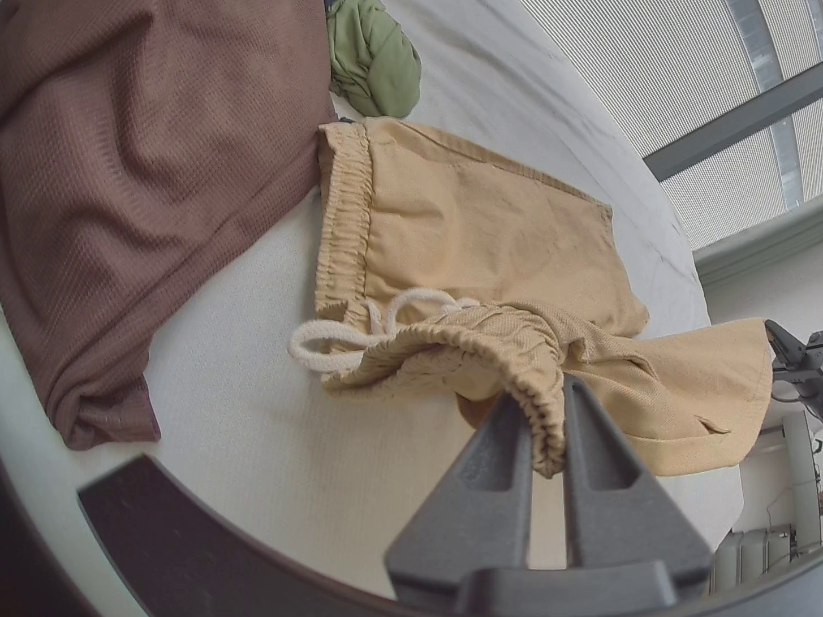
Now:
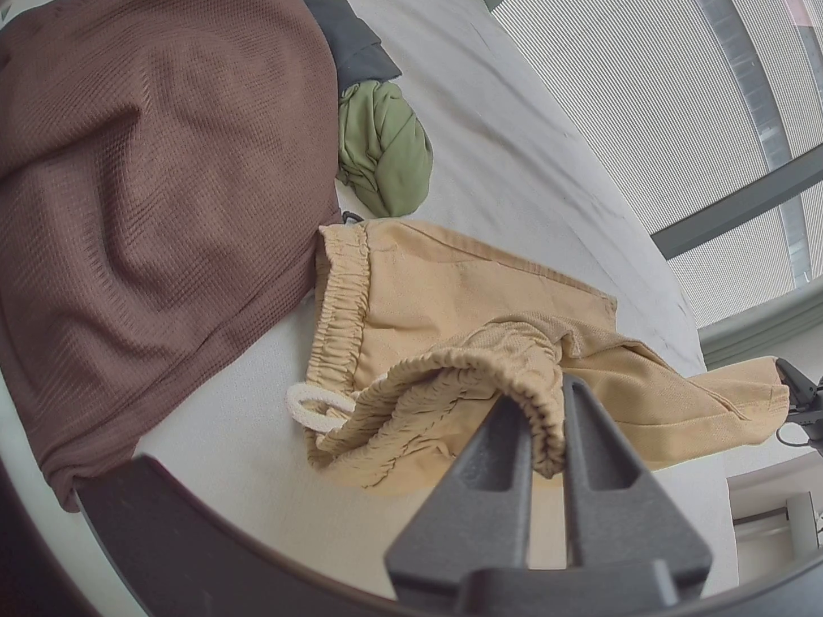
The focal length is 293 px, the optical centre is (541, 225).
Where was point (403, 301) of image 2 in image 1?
[405, 187]
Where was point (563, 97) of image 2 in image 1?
[546, 20]
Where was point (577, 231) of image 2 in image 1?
[568, 144]
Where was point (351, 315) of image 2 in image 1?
[357, 199]
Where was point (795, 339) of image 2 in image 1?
[787, 261]
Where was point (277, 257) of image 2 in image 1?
[283, 150]
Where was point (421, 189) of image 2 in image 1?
[412, 93]
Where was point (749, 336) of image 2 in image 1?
[742, 257]
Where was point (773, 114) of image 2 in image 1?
[765, 41]
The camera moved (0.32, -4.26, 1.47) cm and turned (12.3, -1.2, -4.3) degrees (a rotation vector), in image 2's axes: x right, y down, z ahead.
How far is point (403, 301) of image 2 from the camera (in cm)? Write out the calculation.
In image 1: (405, 187)
Lens distortion: too large to triangulate
Depth ~ 18.3 cm
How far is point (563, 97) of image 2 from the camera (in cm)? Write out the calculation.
In image 1: (546, 20)
Lens distortion: too large to triangulate
Depth ~ 114.9 cm
